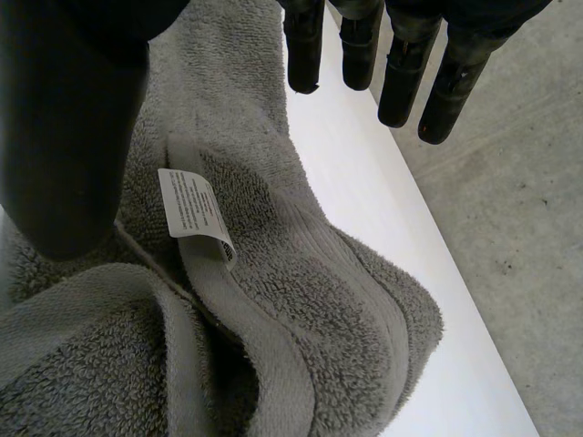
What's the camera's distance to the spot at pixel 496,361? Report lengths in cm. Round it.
59 centimetres.
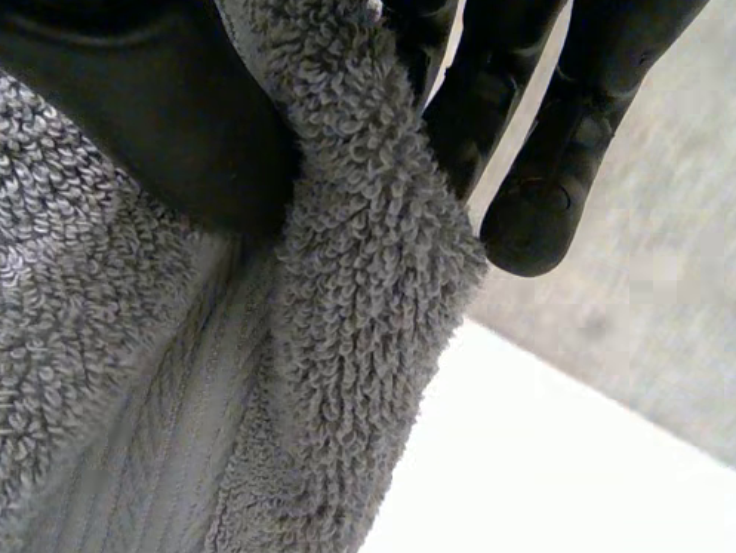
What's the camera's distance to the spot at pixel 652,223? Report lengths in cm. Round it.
62 centimetres.
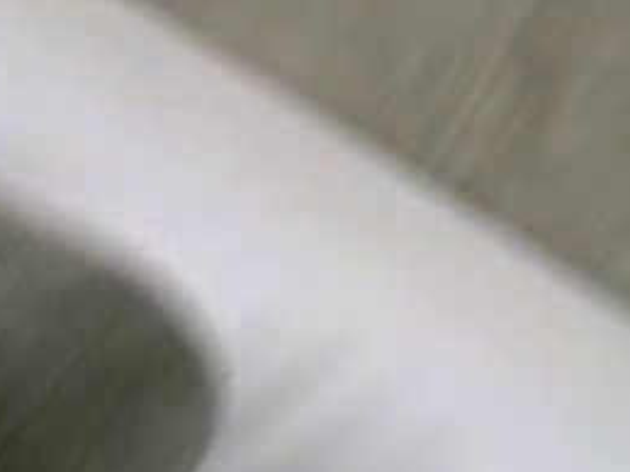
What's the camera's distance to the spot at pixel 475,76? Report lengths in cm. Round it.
62 centimetres.
